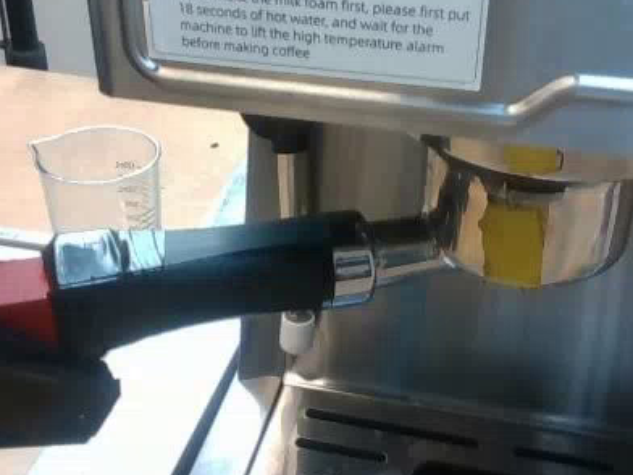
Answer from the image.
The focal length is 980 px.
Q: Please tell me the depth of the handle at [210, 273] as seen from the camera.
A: The depth is 25.0 cm.
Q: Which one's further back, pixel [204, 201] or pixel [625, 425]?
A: Pixel [204, 201] is more distant.
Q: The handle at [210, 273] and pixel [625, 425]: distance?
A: ~19.4 cm
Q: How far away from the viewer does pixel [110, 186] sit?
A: Looks like 41.6 cm.
